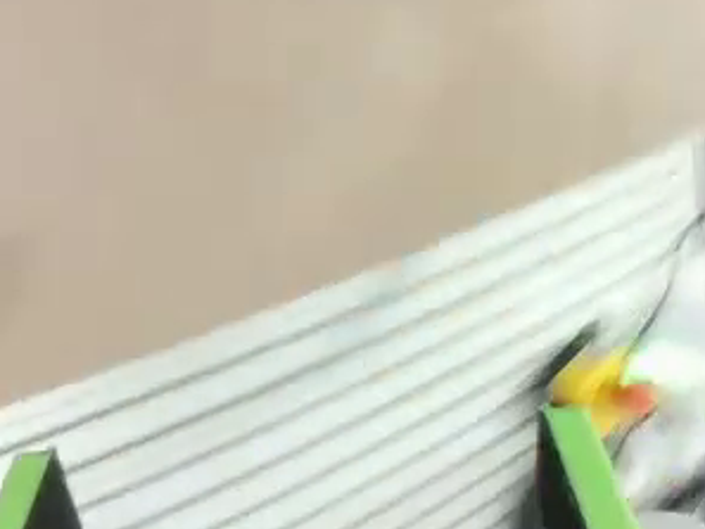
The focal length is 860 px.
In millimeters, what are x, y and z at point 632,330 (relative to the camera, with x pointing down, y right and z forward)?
(76, 313, 929)

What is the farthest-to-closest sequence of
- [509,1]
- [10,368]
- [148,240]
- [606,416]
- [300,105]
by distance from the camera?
1. [606,416]
2. [509,1]
3. [300,105]
4. [148,240]
5. [10,368]

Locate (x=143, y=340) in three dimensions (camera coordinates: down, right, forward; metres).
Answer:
(0.039, -0.103, 0.420)

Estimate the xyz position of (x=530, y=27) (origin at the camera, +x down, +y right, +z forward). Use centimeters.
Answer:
(-15.8, 12.2, 55.9)

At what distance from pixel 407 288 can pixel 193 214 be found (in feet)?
1.031

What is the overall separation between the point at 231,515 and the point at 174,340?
0.258 metres

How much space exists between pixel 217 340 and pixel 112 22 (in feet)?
0.921

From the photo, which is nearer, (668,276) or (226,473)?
(226,473)

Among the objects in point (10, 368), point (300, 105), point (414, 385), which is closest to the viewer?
point (10, 368)

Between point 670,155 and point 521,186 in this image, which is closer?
point 521,186

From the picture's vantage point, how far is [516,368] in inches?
32.17

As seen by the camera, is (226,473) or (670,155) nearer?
(226,473)

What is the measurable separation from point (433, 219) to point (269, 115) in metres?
0.136

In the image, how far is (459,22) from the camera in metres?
0.519

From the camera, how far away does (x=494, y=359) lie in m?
0.796

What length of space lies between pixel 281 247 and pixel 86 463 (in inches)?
8.76

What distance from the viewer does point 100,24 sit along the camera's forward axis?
14.92 inches

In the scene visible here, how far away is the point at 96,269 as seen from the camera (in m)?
0.397

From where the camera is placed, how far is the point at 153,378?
1.900 ft

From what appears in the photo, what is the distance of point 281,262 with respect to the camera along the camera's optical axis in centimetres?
46.4

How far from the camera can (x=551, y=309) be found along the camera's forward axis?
837mm

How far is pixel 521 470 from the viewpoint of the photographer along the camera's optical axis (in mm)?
849

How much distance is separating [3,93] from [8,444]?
0.262 m
